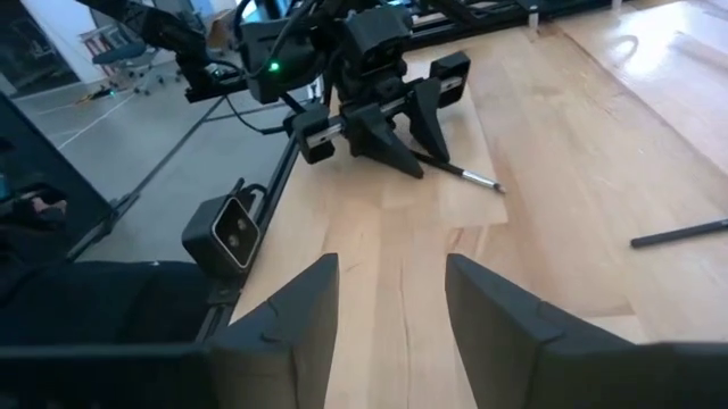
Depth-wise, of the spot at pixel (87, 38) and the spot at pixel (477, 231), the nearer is the spot at pixel (477, 231).
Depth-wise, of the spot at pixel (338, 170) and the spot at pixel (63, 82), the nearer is the spot at pixel (338, 170).
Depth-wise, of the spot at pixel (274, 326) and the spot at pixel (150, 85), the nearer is the spot at pixel (274, 326).
